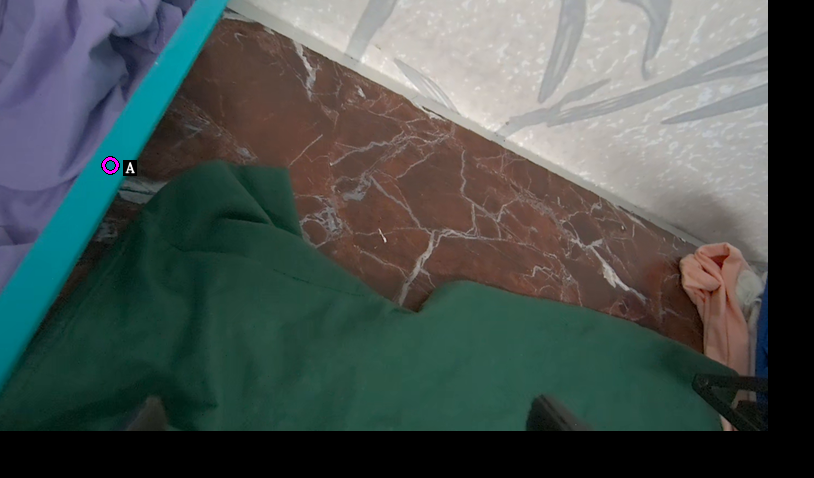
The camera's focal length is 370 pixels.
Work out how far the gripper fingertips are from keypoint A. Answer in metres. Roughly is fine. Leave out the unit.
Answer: 0.12
